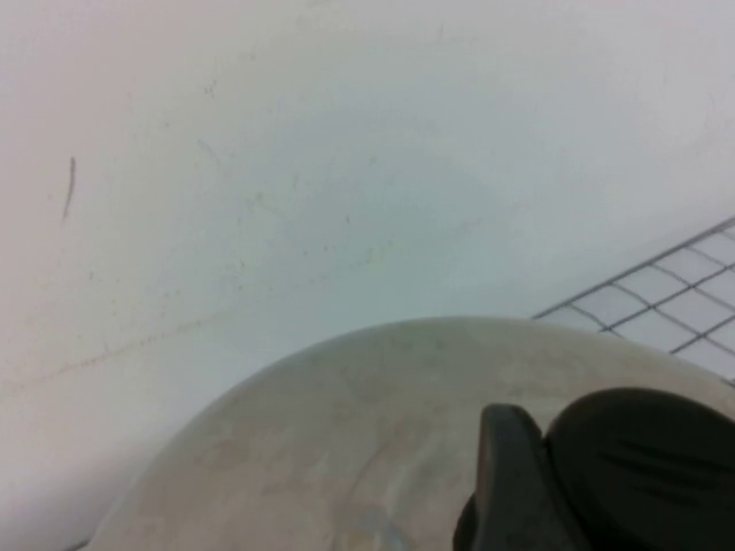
Of the spot at 525,141 and the spot at 21,432, the more remote from the camera is the spot at 525,141.
From the look of it, the spot at 154,312 is 0.34 m from the camera.
The straight-line distance between the spot at 258,202 and the spot at 244,268 is 0.04 m.
